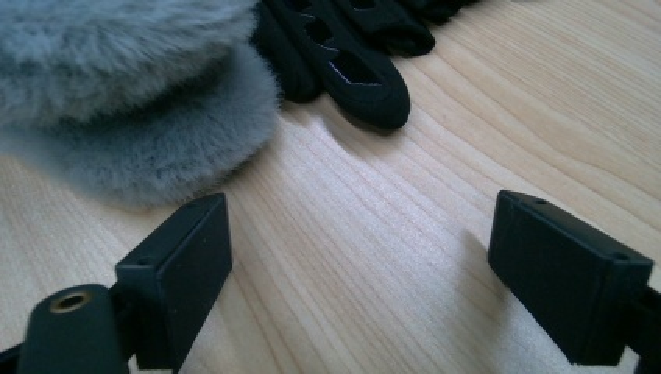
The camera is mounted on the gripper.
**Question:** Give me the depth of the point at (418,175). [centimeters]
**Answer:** That's 11.9 centimeters.

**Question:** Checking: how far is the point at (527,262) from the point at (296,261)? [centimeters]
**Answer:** 6.2 centimeters

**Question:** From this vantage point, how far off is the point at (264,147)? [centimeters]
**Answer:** Somewhere near 12.4 centimeters.

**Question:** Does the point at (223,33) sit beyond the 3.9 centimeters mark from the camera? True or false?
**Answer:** True

